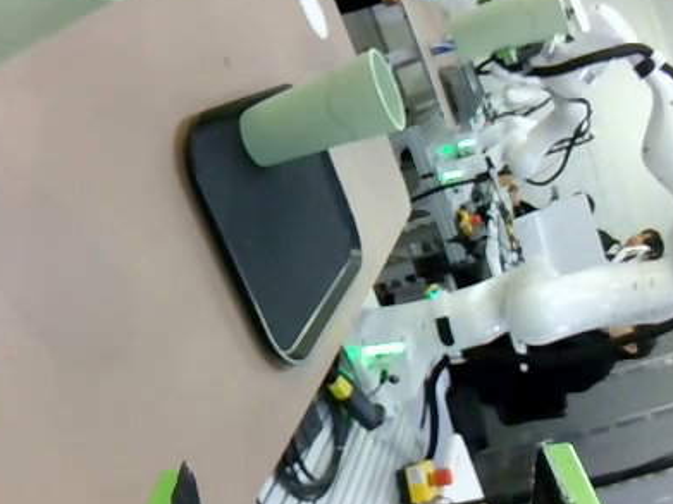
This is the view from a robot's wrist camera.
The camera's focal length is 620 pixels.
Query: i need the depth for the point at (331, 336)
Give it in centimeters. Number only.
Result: 72.3
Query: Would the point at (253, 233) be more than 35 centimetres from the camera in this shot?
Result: yep
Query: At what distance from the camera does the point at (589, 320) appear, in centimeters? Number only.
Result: 102.1
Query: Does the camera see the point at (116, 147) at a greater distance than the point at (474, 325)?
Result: nope
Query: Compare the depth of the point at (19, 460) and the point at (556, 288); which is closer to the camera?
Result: point at (19, 460)
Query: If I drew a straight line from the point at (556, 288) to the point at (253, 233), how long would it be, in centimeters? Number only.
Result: 60.3
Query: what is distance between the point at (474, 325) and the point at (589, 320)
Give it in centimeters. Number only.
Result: 20.7
